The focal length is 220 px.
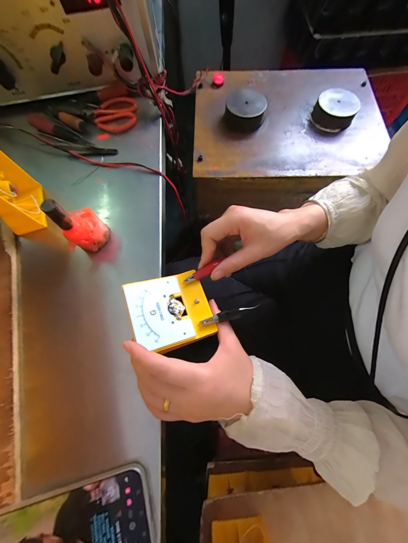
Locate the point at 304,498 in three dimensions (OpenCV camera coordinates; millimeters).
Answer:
(164, 370, 359)

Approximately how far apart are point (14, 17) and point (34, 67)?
0.057 meters

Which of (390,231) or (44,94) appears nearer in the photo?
(390,231)

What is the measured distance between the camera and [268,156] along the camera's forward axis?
1.648ft

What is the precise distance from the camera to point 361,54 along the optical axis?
37.04 inches

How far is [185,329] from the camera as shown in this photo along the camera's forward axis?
0.792 ft

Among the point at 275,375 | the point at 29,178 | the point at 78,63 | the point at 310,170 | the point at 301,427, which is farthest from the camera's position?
the point at 310,170

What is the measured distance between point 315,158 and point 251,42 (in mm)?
1075

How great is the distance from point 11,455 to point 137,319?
19.6 centimetres

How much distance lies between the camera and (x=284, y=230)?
10.19 inches

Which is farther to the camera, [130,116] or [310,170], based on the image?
[310,170]

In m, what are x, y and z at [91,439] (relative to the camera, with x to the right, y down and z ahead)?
(-0.166, 0.249, 0.325)

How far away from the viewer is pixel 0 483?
22.4cm

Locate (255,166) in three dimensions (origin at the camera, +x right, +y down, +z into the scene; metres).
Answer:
(0.117, -0.237, 0.495)

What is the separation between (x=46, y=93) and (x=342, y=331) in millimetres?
684

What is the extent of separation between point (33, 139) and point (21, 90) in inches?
4.08

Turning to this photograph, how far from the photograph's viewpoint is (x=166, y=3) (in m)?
0.562

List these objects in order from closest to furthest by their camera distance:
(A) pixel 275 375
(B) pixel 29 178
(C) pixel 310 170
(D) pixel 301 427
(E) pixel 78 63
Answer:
1. (D) pixel 301 427
2. (A) pixel 275 375
3. (B) pixel 29 178
4. (E) pixel 78 63
5. (C) pixel 310 170

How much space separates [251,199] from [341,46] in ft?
3.129

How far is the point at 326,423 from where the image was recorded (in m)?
0.226

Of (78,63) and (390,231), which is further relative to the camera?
(78,63)

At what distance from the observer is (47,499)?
20.9 cm

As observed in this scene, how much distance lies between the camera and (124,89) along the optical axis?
0.400 metres
